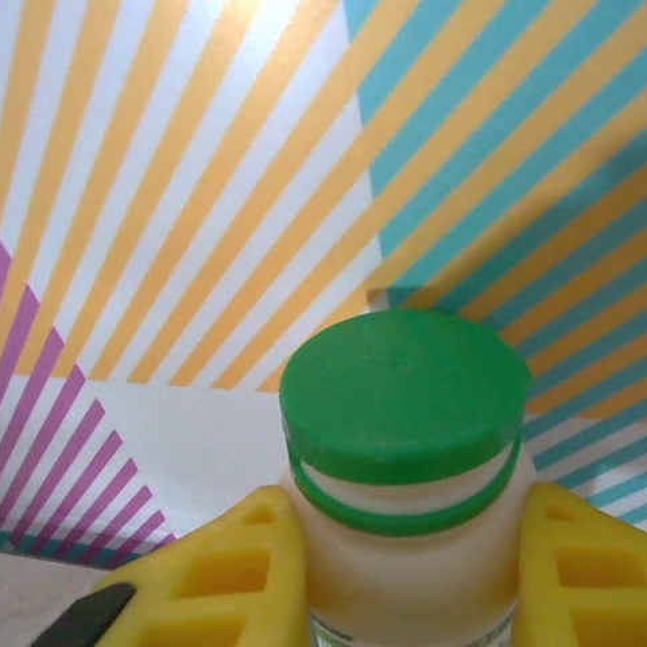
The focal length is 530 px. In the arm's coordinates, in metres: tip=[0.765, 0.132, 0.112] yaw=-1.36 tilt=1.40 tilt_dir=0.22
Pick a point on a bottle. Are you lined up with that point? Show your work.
Bottle: pixel (406, 479)
Spot straight below the gripper: (398, 525)
Offset right in the image ≈ 0.003 m
Offset up in the image ≈ -0.013 m (as if seen from straight overhead; perspective puts the point's pixel above the landing spot)
Image right, in the arm's axes = (cos(yaw), sin(yaw)) = (cos(-1.36), sin(-1.36)) = (0.209, -0.978)
Image up, in the arm's axes = (-sin(yaw), cos(yaw)) = (0.978, 0.209)
Move = offset right × image right + offset up × image up = 0.003 × (0.209, -0.978) + (-0.013) × (0.978, 0.209) = (-0.012, -0.006) m
Target = tip + move = (0.765, 0.132) + (-0.012, -0.006) = (0.753, 0.126) m
Length of the move = √((-0.012)² + (-0.006)²) = 0.013 m
Lined up (within 0.02 m)? 0.013 < 0.02, so yes
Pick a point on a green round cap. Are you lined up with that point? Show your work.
Green round cap: pixel (398, 396)
Spot straight below the gripper: (398, 525)
Offset right in the image ≈ 0.004 m
Offset up in the image ≈ -0.002 m
Image right, in the arm's axes = (cos(yaw), sin(yaw)) = (cos(-1.36), sin(-1.36)) = (0.209, -0.978)
Image up, in the arm's axes = (-sin(yaw), cos(yaw)) = (0.978, 0.209)
Move = offset right × image right + offset up × image up = 0.004 × (0.209, -0.978) + (-0.002) × (0.978, 0.209) = (-0.001, -0.004) m
Target = tip + move = (0.765, 0.132) + (-0.001, -0.004) = (0.764, 0.128) m
Length of the move = √((-0.001)² + (-0.004)²) = 0.004 m
Lined up (within 0.02 m)? 0.004 < 0.02, so yes
